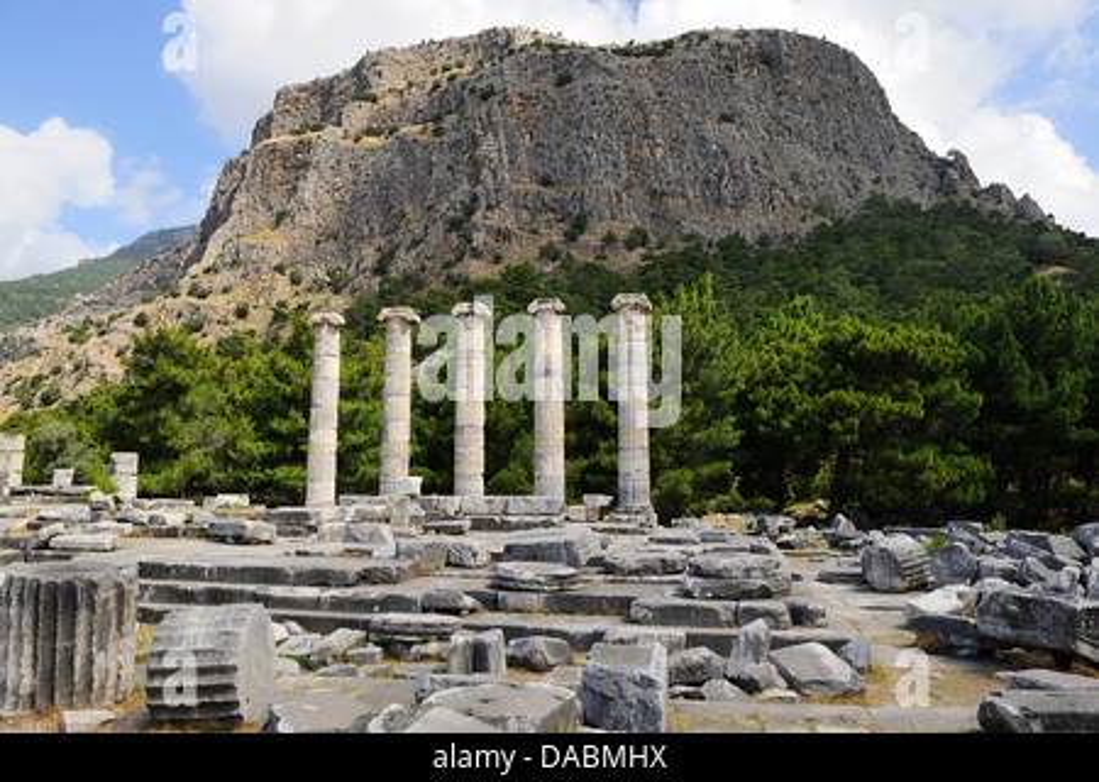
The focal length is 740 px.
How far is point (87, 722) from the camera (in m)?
4.605
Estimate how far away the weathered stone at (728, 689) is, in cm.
521.1
